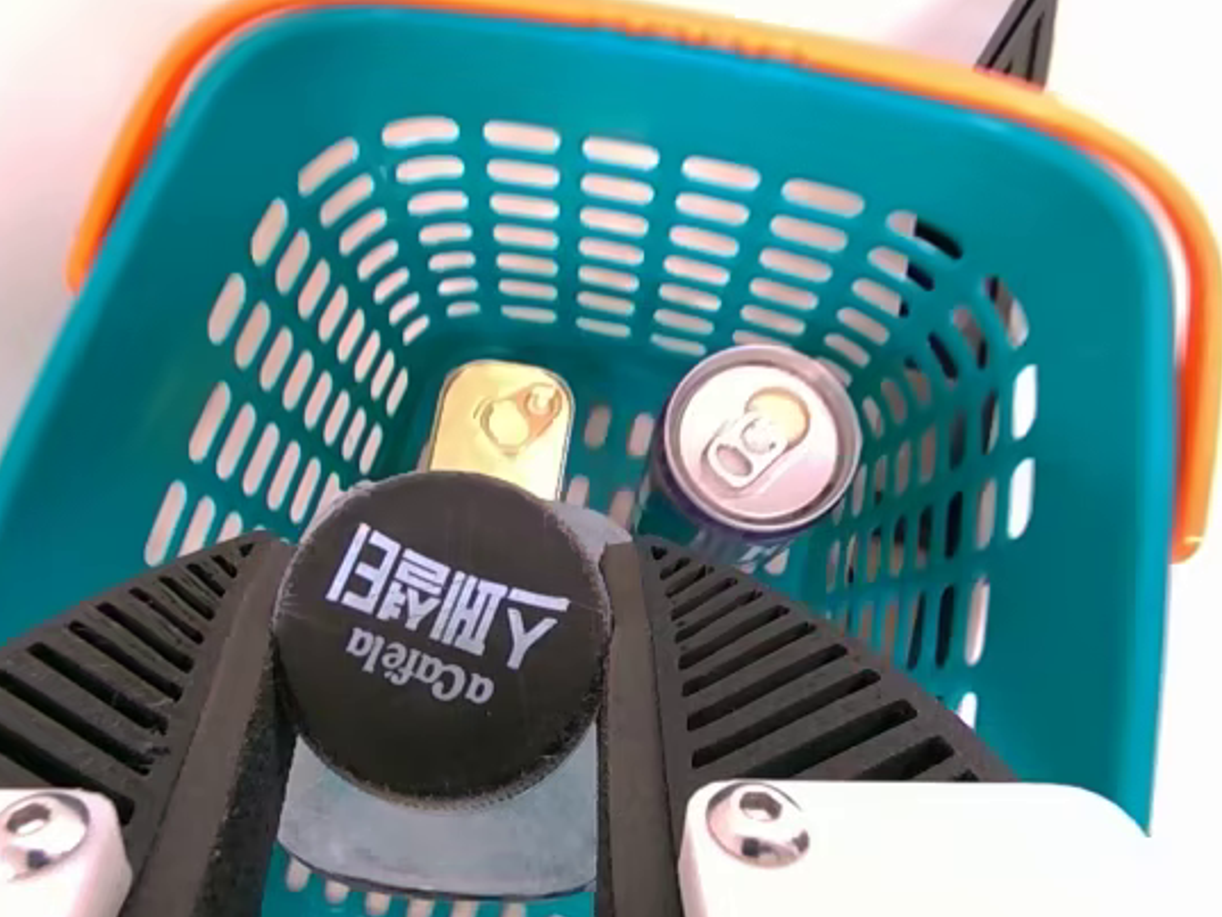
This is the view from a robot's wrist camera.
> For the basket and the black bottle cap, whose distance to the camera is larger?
the basket
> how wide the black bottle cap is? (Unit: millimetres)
38 mm
